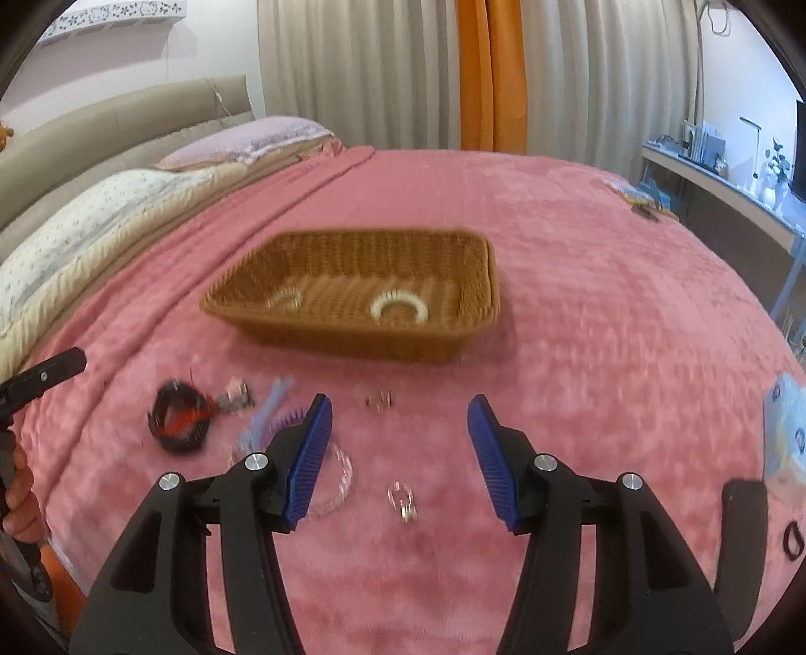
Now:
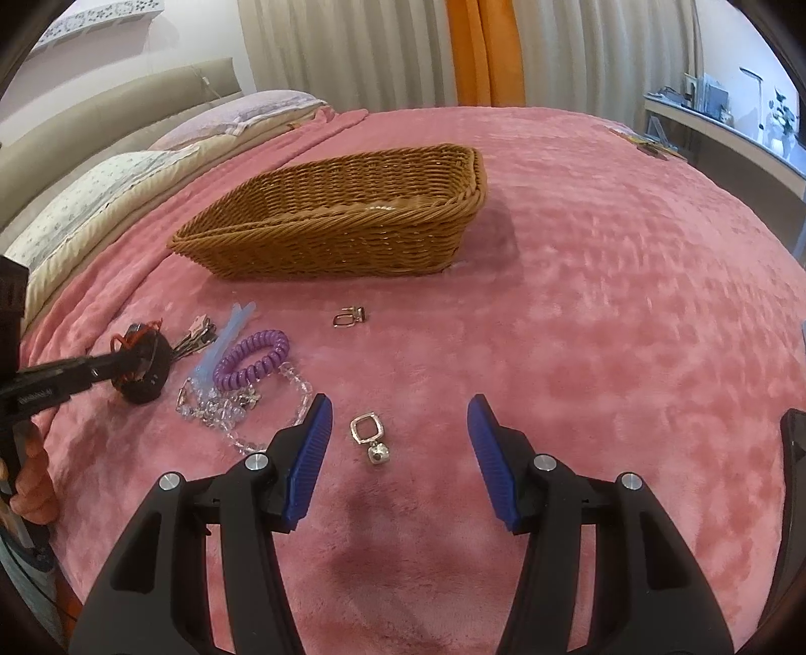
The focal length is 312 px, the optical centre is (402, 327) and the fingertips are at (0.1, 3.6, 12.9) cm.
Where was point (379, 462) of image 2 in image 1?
[409, 520]
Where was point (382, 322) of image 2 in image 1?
[407, 407]
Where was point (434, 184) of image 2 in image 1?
[447, 268]
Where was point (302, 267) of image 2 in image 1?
[332, 345]
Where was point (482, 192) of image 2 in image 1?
[496, 311]
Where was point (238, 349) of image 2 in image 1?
[282, 420]
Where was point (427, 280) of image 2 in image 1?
[442, 370]
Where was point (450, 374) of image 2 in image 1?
[461, 455]
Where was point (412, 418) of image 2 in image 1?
[434, 488]
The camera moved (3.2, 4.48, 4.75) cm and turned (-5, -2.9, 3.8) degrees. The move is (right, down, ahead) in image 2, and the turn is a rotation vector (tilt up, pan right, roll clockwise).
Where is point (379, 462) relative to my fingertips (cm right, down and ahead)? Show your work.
Same point in image 1: (409, 520)
Lens distortion: too large to triangulate
Estimated depth ≈ 13.0 cm
Right of the camera ≈ -1.0 cm
Down from the camera ≈ 6.0 cm
Offset = (right, down, depth) - fingertips = (-1.0, 6.0, 13.0) - (0.1, 3.6, 12.9) = (-1.1, 2.4, 0.1) cm
Between the fingers? no
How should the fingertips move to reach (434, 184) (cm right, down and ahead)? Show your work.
Same point in image 1: (447, 268)
Lens distortion: too large to triangulate
Estimated depth ≈ 30.6 cm
Right of the camera ≈ 3.4 cm
Down from the camera ≈ -15.2 cm
Offset = (right, down, depth) - fingertips = (3.4, -15.2, 30.6) - (0.1, 3.6, 12.9) = (3.3, -18.8, 17.7) cm
Between the fingers? no
